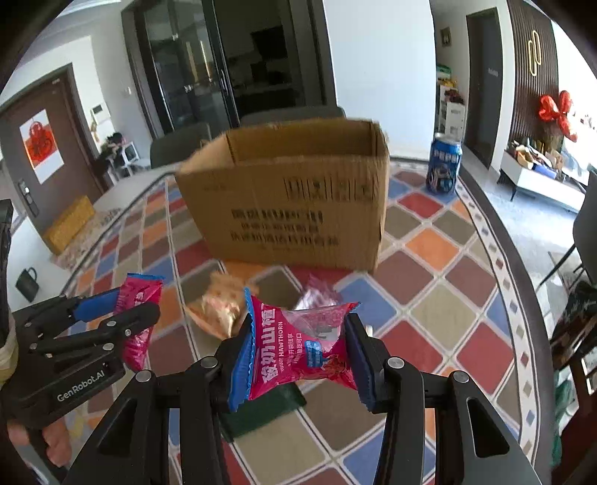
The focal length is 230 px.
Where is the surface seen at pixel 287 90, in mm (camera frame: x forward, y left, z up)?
(2621, 194, 2342)

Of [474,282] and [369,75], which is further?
[369,75]

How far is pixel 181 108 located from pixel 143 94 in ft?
1.30

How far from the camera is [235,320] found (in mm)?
238

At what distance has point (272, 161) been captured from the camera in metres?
0.19

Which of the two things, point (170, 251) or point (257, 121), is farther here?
point (257, 121)

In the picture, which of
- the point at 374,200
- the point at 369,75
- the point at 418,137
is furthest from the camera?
the point at 418,137

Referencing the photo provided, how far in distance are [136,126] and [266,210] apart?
7.085ft

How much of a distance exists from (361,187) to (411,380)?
166 millimetres

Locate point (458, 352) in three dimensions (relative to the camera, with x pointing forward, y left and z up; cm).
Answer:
(18.7, -16.5, -10.0)

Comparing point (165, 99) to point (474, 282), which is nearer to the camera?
point (474, 282)

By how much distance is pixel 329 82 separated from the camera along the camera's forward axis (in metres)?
1.02

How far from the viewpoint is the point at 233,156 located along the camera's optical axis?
0.34 meters

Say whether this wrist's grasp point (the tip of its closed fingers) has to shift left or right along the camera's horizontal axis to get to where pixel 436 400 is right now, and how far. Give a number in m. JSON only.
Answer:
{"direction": "right", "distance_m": 0.045}

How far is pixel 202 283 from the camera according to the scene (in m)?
0.30

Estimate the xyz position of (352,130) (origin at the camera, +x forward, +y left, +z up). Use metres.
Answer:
(0.277, -0.070, 0.175)

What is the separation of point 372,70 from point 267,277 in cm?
129.3

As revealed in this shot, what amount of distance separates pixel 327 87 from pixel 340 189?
124.4 cm

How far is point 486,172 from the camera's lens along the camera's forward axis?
5.981ft

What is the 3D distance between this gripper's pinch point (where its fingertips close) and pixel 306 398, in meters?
0.11

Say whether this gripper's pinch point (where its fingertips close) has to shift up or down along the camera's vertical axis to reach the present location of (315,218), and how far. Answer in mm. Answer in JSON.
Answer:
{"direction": "up", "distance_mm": 76}

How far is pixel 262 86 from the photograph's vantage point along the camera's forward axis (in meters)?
2.69

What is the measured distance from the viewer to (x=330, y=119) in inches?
10.82

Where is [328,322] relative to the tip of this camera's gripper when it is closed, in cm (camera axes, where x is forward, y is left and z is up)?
(-1.9, -1.2, 0.5)

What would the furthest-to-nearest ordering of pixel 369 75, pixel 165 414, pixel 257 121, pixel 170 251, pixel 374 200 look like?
pixel 369 75
pixel 257 121
pixel 170 251
pixel 374 200
pixel 165 414

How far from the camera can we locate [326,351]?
9.6cm

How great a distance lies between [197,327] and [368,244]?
0.738 feet
